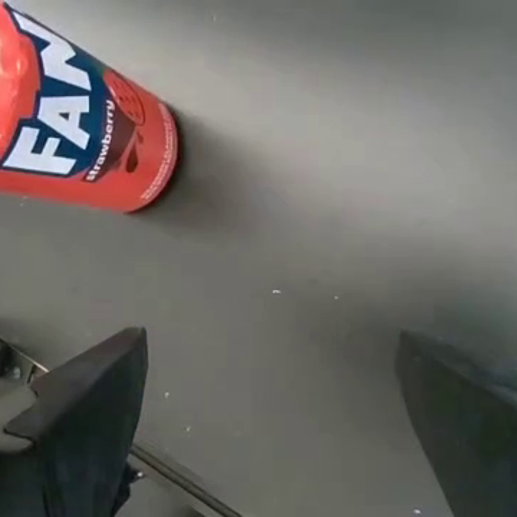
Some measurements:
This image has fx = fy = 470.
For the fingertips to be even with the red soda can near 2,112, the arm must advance 5.6 centimeters.
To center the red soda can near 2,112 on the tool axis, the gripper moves 8.1 centimeters left and 4.8 centimeters up.
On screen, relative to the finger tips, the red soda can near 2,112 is higher.
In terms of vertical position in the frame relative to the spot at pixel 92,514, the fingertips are further up.
